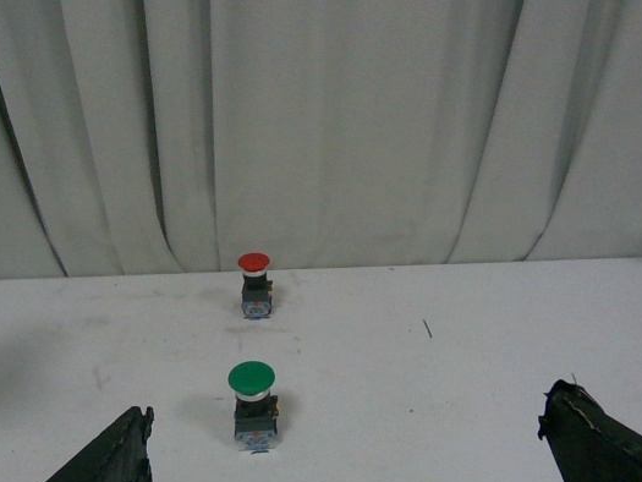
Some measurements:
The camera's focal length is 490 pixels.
Input: will need to grip the cap seen at column 251, row 378, how wide is it
Use centimetres.
Output: 3.5 cm
Input: Guess how far the cap seen at column 251, row 378 is from the lens. Use centimetres.
Output: 39.1 cm
